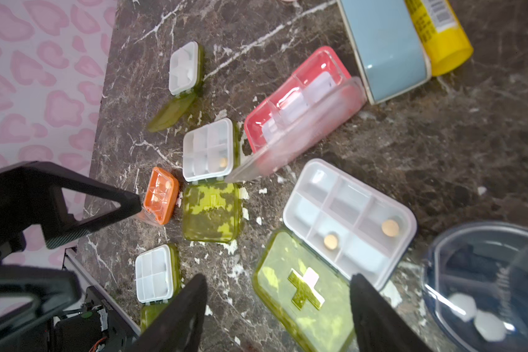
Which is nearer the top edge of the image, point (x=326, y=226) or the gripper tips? point (x=326, y=226)
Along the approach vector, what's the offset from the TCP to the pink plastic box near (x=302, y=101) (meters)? approximately 0.151 m
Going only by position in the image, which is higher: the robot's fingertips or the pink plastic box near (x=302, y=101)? the pink plastic box near (x=302, y=101)
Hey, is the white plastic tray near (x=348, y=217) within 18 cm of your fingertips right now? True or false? true
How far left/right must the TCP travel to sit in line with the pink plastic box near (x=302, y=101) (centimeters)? 2.5 cm to the right
